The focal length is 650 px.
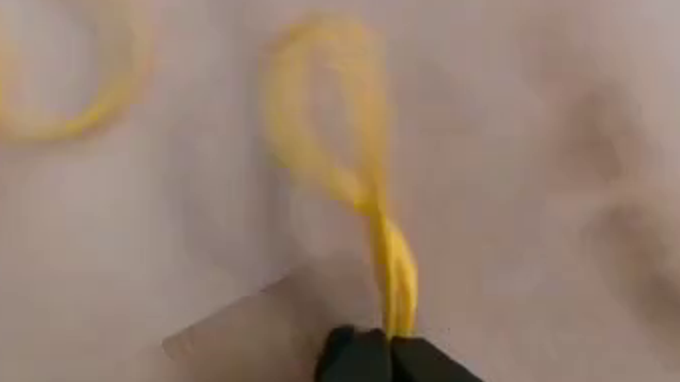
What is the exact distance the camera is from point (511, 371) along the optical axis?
0.358 ft

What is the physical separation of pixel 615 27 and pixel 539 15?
13mm

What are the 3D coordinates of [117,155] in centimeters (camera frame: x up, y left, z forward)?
(0.6, 3.7, 10.8)

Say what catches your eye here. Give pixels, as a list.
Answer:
- yellow band (353,119)

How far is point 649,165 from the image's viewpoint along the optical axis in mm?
110

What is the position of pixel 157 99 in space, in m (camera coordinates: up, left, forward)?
(0.015, 0.030, 0.108)

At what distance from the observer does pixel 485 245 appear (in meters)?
0.11

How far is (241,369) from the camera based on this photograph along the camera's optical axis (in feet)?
0.35

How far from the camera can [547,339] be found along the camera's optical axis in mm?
109

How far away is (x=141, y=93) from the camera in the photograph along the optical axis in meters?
0.11

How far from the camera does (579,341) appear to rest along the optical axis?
10.9 cm

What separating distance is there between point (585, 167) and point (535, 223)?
0.01m

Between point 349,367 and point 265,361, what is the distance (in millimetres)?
26

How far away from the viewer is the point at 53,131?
10.8cm

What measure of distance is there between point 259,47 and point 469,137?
38mm
